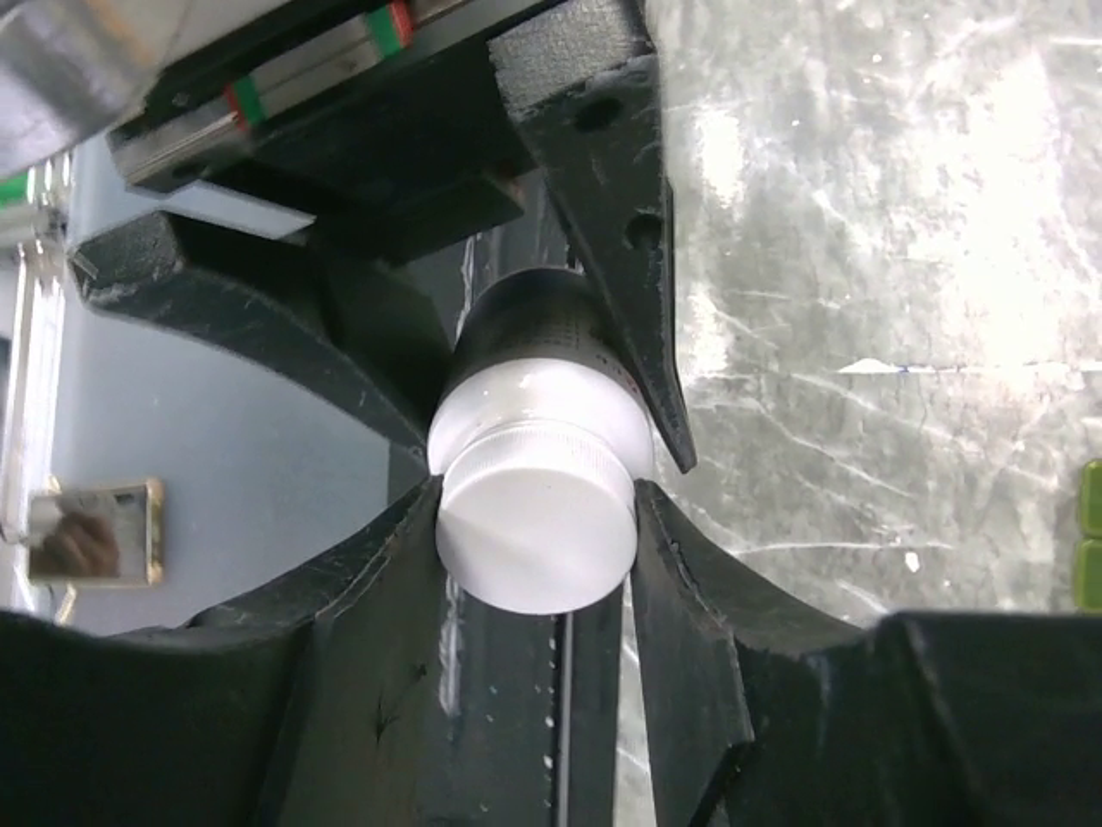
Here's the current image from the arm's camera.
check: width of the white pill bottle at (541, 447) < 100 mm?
Yes
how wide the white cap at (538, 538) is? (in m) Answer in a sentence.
Width-wise, the white cap at (538, 538) comes in at 0.036 m.
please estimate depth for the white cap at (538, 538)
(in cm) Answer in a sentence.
From the lens, the white cap at (538, 538) is about 12.7 cm away.
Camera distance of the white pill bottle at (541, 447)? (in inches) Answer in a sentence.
The distance from the camera to the white pill bottle at (541, 447) is 4.8 in.
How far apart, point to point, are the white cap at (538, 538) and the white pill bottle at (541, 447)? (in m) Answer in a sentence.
A string stretched from the white cap at (538, 538) to the white pill bottle at (541, 447) would measure 0.018 m.
